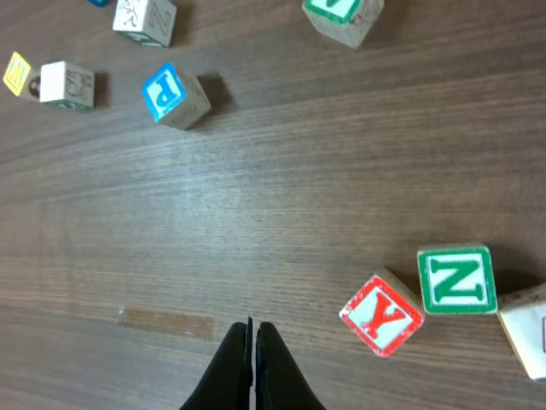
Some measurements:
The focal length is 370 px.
[request] distance camera the spot at pixel <411, 245>
[reply] The distance from the camera to the spot at pixel <411, 245> is 207 mm.
[request] distance camera the spot at pixel <398, 112>
[reply] The distance from the camera to the spot at pixel <398, 112> is 210 mm.
[request] distance camera the spot at pixel <206, 285>
[reply] The distance from the camera to the spot at pixel <206, 285> is 259 mm.
[request] distance camera the spot at pixel <460, 75>
[reply] The distance from the camera to the spot at pixel <460, 75> is 198 mm.
[request] distance camera the spot at pixel <196, 185>
[reply] The distance from the camera to the spot at pixel <196, 185> is 263 mm.
[request] distance camera the spot at pixel <312, 44>
[reply] The distance from the camera to the spot at pixel <312, 44> is 229 mm.
[request] How far away does the spot at pixel <379, 329> sit from the point where this was shot?
[reply] By my estimate, the spot at pixel <379, 329> is 183 mm from the camera.
